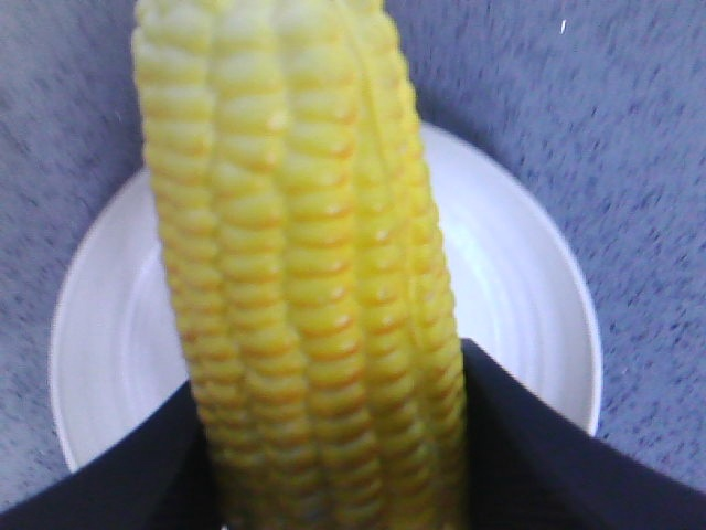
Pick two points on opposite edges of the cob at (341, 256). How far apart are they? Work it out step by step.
Physical size ~ 4.4 cm
Edges: (169, 286), (440, 239)
Apparent size = sqrt((440 - 169)**2 + (286 - 239)**2) = 275 px
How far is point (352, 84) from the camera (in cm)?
7.4
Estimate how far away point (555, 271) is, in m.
0.198
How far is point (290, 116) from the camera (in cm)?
7.2
